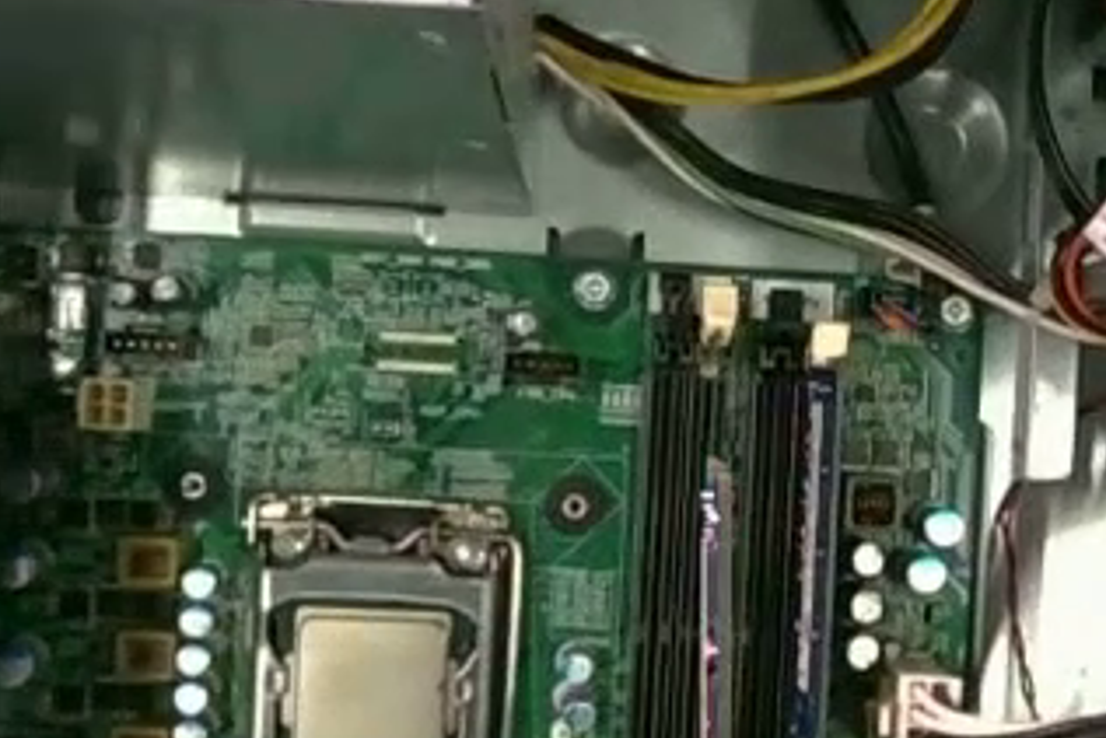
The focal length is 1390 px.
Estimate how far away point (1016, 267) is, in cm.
29.0
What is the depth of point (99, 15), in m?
0.14
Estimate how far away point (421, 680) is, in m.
0.27
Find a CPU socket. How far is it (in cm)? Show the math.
Pixel: (390, 596)
Edge pixels: (257, 669), (512, 669)
Size in pixels = 512 - 257 = 255 px
Actual size ≈ 4.9 cm
Depth = focal length · actual size / size in pixels = 1390 · 4.9 / 255 = 26.7 cm
